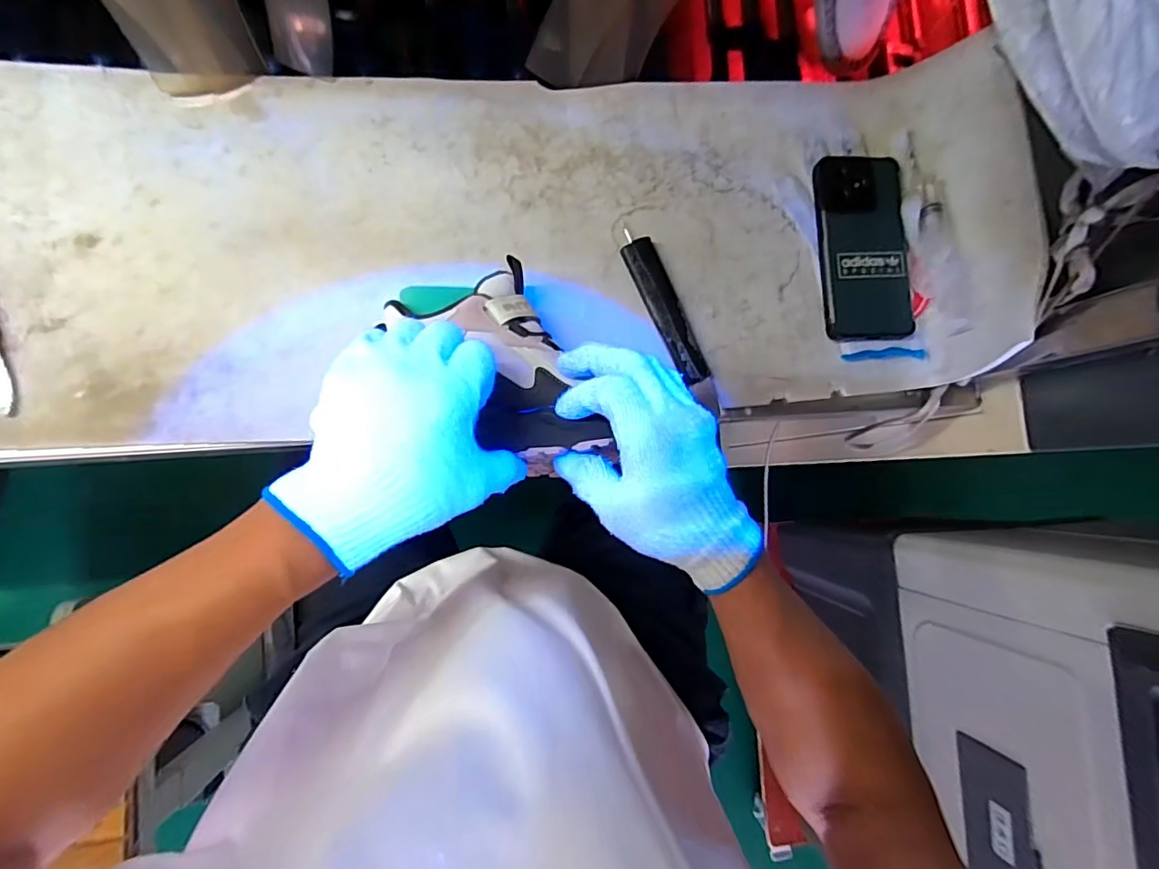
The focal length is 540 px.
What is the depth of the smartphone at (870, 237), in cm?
48.9
